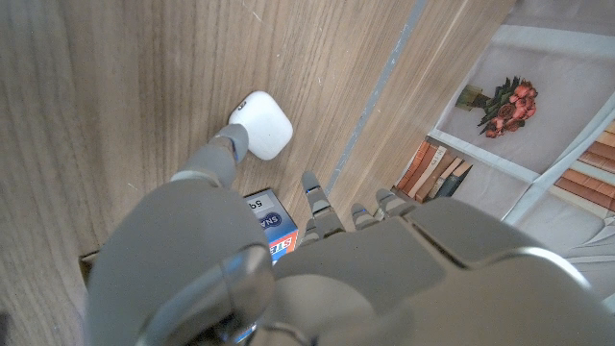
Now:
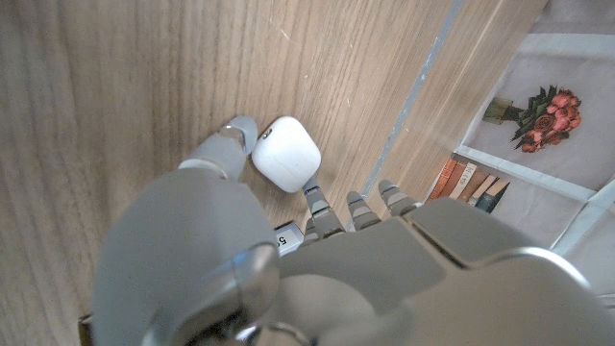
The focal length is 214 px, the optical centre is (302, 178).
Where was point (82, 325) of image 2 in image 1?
[82, 262]
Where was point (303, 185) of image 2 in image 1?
[276, 153]
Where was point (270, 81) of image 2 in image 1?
[244, 58]
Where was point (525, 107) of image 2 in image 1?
[491, 95]
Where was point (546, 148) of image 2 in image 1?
[505, 134]
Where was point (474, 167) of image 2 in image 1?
[444, 150]
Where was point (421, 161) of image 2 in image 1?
[394, 142]
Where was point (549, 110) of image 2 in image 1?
[511, 99]
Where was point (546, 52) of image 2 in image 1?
[514, 44]
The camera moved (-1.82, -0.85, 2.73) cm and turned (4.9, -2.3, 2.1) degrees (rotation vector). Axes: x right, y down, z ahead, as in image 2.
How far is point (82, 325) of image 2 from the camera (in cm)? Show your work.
In image 1: (82, 262)
Lens distortion: small, but non-square pixels can throw off triangulation
Depth by eye: about 14.5 cm
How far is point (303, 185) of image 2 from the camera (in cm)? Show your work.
In image 1: (276, 153)
Lens distortion: small
Without the rotation = (276, 153) rotated by (-4.9, 2.3, -2.1) degrees = (284, 172)
Parallax in x = 284 - 303 = -19 px
Pixels from centre = 284 - 302 = -18 px
Depth = (focal length * move right - pixels from centre * move ahead) / parallax = (214 * (-1.82) - (-18) * 2.73) / (-19) = (-389.48 - (-49.14)) / (-19) = -340.34 / (-19) = 17.9 cm
